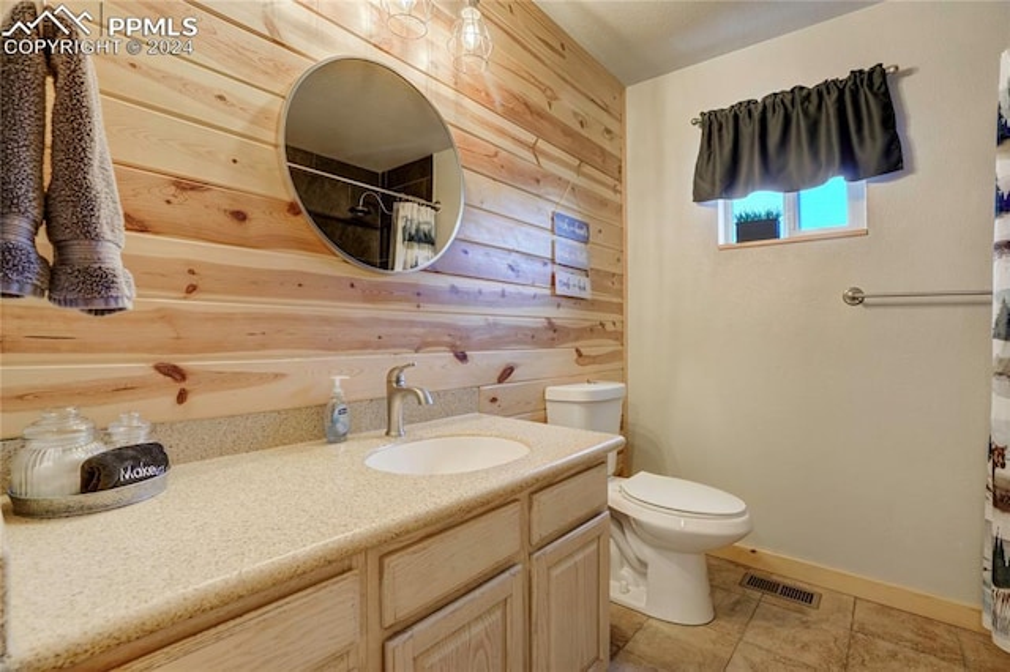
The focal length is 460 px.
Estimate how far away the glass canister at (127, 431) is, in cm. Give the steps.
Endpoints: (106, 430), (152, 430)
True size ≈ 8.6 cm
Size in the image = 152 − 106 = 46 px
Depth = focal length × true size / size in the image = 460 × 8.6 / 46 = 86.0 cm
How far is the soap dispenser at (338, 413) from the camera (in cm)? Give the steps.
Endpoints: (337, 375), (337, 443)
True size ≈ 17.4 cm
Size in the image = 443 − 375 = 68 px
Depth = focal length × true size / size in the image = 460 × 17.4 / 68 = 117.7 cm
